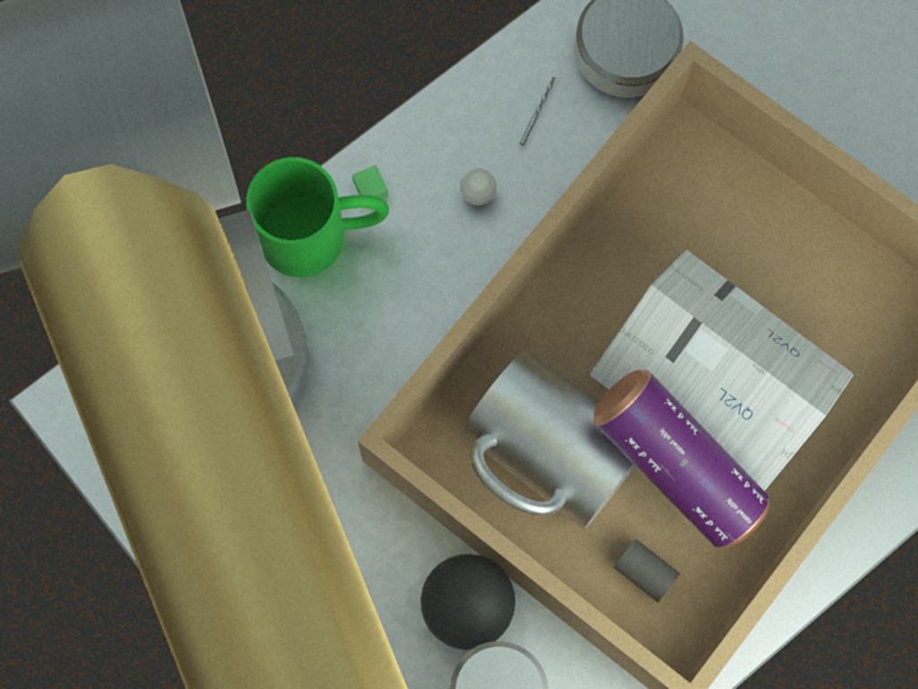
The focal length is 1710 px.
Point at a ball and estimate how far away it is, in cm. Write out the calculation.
Pixel: (467, 601)
Edges: (423, 616), (512, 584)
Apparent size = √((512 − 423)² + (616 − 584)²) = 95 px
Actual size ≈ 6.7 cm
Distance = focal length × actual size ÷ apparent size = 1710 × 6.7 ÷ 95 = 120.6 cm
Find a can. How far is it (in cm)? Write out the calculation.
Pixel: (627, 44)
Edges: (575, 48), (681, 48)
Apparent size = 681 − 575 = 106 px
Actual size ≈ 8.4 cm
Distance = focal length × actual size ÷ apparent size = 1710 × 8.4 ÷ 106 = 135.5 cm
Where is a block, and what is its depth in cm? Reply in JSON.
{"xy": [370, 182], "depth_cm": 133.9}
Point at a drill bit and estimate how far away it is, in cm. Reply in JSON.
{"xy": [536, 113], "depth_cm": 136.6}
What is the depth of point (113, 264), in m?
0.657
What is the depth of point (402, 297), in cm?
133.0
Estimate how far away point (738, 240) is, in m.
1.341
